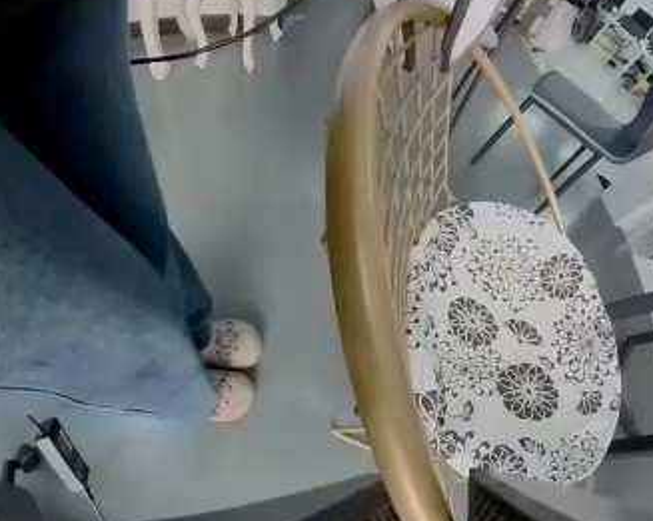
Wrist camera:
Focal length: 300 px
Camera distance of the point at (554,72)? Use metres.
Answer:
0.888 metres
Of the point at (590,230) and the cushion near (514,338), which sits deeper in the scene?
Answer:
the point at (590,230)
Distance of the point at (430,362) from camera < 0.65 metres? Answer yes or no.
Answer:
yes
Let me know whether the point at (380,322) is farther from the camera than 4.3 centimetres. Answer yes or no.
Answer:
yes
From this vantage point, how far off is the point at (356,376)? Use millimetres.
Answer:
74 millimetres
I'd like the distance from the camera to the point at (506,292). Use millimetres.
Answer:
371 millimetres
